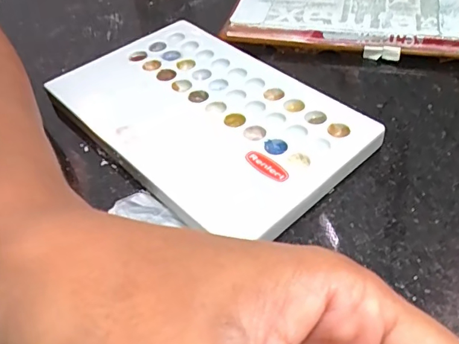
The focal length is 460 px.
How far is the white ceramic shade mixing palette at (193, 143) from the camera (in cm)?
22.8
